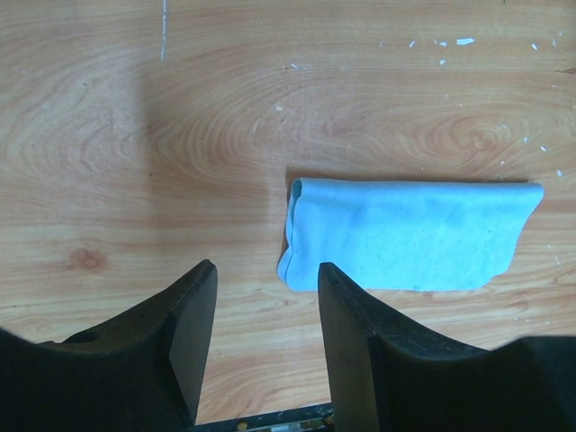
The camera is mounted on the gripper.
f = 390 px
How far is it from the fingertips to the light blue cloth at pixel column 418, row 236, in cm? 10.0
